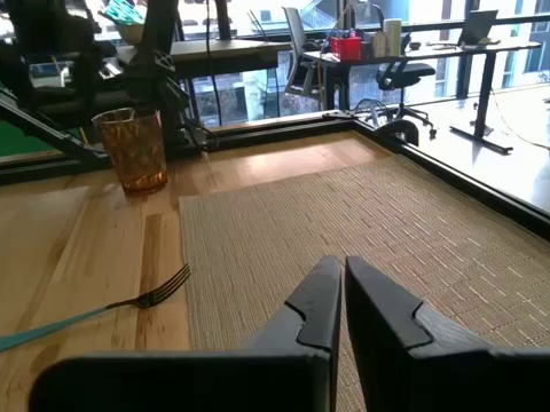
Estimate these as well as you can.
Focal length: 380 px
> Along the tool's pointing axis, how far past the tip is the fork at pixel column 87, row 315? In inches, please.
about 6.8 in
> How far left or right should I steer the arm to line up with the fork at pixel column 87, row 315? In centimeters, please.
20.2 cm left
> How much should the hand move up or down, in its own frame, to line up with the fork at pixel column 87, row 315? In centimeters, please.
14.4 cm down
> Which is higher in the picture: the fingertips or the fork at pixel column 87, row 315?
the fingertips
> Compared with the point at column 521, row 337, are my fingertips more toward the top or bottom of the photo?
top
